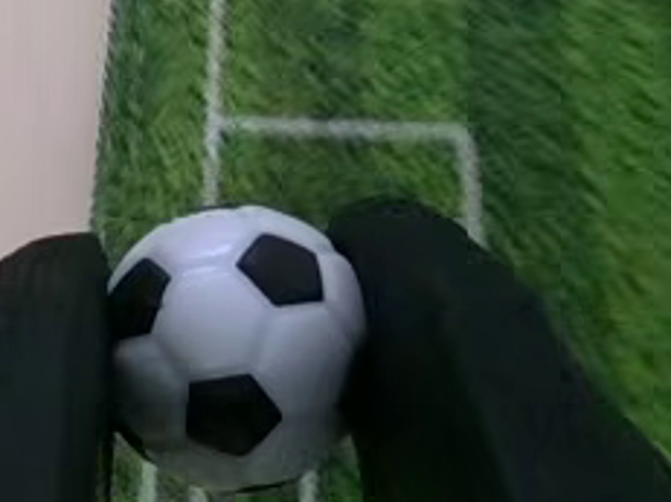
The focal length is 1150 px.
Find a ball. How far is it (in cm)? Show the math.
Location: (236, 303)
Endpoints: (238, 210), (238, 488)
Size in the image = 488 - 210 = 278 px
Actual size ≈ 2.1 cm
Distance from the camera = focal length · actual size / size in the image = 1150 · 2.1 / 278 = 8.7 cm
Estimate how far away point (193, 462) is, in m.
0.086
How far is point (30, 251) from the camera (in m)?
0.090
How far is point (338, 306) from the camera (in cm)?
8.5
